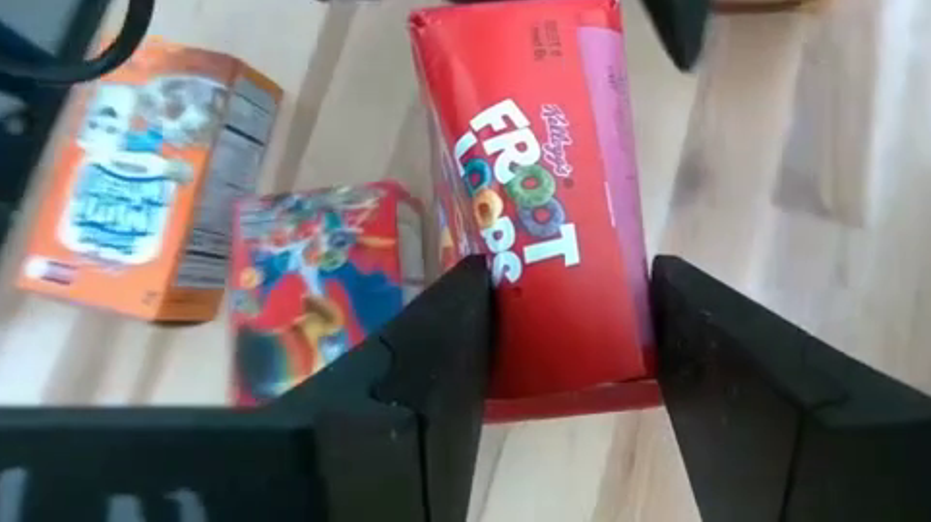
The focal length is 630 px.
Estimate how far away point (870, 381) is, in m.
0.064
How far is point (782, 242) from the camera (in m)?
0.276
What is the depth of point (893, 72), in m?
0.288
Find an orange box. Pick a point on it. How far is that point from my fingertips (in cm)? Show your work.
Where the fingertips would meet: pixel (571, 285), depth: about 10.9 cm
Orange box: pixel (165, 142), depth: about 27.7 cm
Ahead = object depth - fingertip depth = 27.7 - 10.9 = 16.8 cm
Right of the fingertips: about -16.4 cm
Down from the fingertips: about -3.5 cm
Distance = sqrt(ahead^2 + right^2 + down^2) = sqrt(16.8^2 + (-16.4)^2 + (-3.5)^2) = 23.7 cm
